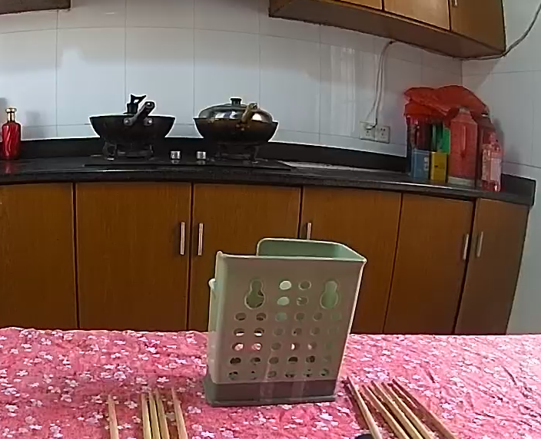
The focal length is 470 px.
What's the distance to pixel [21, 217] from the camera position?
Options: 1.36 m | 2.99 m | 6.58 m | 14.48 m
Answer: 1.36 m
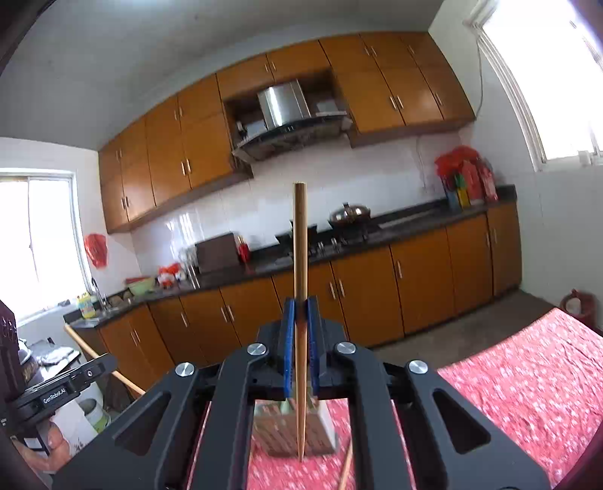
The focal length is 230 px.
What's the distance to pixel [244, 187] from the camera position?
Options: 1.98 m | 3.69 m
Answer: 1.98 m
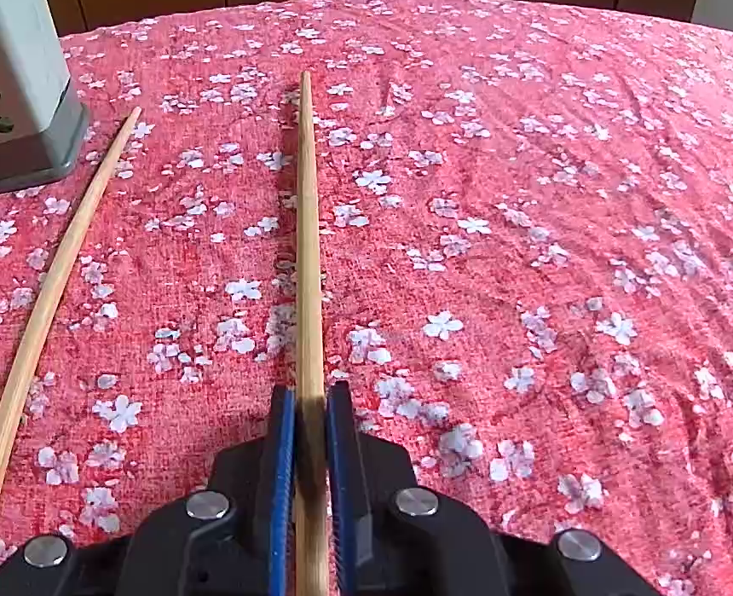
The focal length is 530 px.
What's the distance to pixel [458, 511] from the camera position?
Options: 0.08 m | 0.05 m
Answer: 0.08 m
